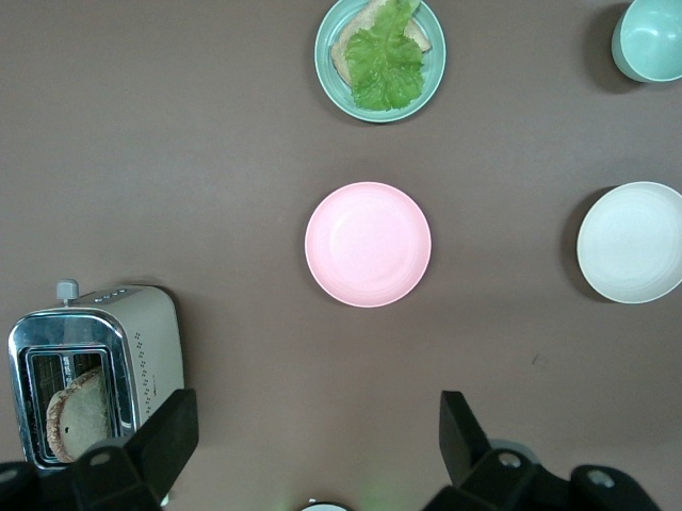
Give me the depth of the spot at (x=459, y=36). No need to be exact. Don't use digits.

sixty-four centimetres

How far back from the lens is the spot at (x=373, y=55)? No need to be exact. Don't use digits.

sixty centimetres

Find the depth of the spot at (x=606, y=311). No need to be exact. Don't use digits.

seventy centimetres

